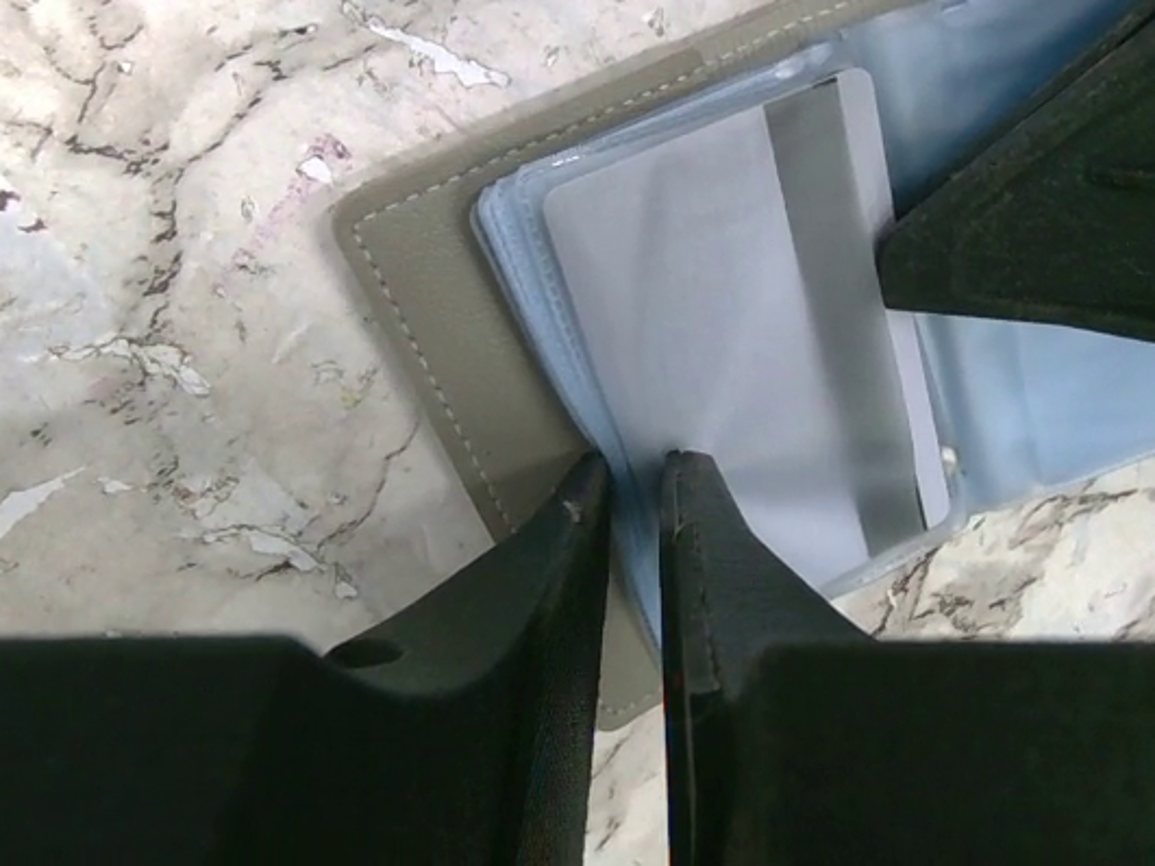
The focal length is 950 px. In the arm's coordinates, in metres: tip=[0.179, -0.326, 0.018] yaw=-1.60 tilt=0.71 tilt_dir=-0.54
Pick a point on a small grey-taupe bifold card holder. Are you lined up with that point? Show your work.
Small grey-taupe bifold card holder: at (410, 301)
Spot straight below the gripper: (638, 471)
Offset right in the picture ≈ -0.032 m
Offset up in the picture ≈ 0.028 m
Picture right, in the arm's axes = (cos(yaw), sin(yaw)) = (cos(-1.60), sin(-1.60)) = (-0.029, -1.000)
Picture up, in the arm's axes = (-sin(yaw), cos(yaw)) = (1.000, -0.029)
Move = offset right * picture right + offset up * picture up = -0.032 * (-0.029, -1.000) + 0.028 * (1.000, -0.029) = (0.029, 0.031) m
Target = tip + move = (0.179, -0.326) + (0.029, 0.031) = (0.208, -0.295) m
Distance to move = sqrt(0.029^2 + 0.031^2) = 0.042 m
Lined up (within 0.02 m)? 0.042 >= 0.02, so no
